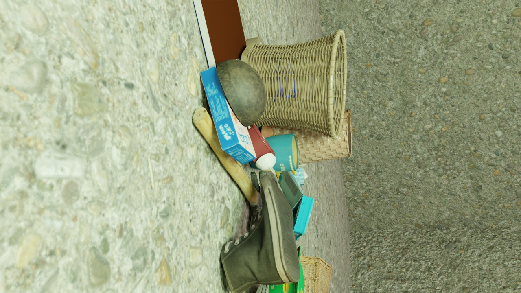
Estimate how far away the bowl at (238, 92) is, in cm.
65.2
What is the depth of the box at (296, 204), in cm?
98.3
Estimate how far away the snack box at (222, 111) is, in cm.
64.2
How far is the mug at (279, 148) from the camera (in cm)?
86.5
